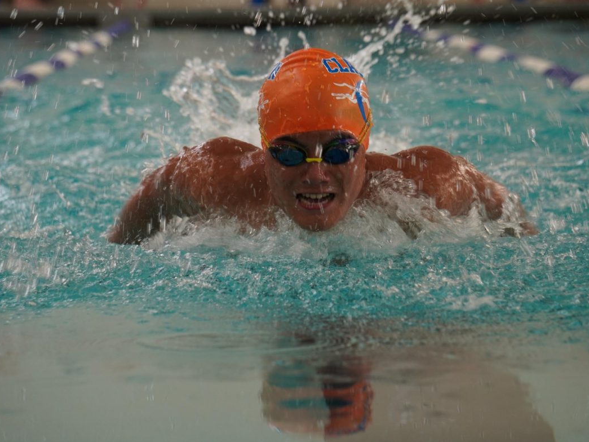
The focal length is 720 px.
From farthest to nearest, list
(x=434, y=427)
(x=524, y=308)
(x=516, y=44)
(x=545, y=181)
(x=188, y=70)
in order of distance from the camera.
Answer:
(x=516, y=44), (x=188, y=70), (x=545, y=181), (x=524, y=308), (x=434, y=427)

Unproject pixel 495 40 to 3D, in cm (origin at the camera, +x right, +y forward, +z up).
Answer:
(224, 808, 201)

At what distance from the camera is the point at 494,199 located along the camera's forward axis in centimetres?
268

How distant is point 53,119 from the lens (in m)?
5.32

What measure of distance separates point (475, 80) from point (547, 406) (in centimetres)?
519

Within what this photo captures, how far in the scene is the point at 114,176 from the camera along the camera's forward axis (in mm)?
3953

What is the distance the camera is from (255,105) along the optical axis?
4.73 meters

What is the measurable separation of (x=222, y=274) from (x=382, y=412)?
952mm

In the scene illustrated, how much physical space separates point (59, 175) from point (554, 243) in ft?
8.57

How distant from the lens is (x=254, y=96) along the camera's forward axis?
193 inches

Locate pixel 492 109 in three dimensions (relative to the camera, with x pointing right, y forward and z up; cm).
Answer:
(146, 535, 82)

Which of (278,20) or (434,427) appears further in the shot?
(278,20)

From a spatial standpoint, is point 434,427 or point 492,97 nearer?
point 434,427

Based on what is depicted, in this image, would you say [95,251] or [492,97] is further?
[492,97]

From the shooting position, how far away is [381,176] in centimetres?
266

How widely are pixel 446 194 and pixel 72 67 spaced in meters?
5.38

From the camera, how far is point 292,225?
2.62 metres

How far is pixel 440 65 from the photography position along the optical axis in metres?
6.95

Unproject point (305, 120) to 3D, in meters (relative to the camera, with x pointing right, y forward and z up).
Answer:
(0.04, 2.39, 0.33)

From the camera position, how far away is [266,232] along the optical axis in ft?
8.61

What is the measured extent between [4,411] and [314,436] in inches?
25.5

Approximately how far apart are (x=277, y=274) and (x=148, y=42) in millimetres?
6932

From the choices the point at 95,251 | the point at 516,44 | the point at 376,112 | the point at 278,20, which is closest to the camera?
the point at 95,251
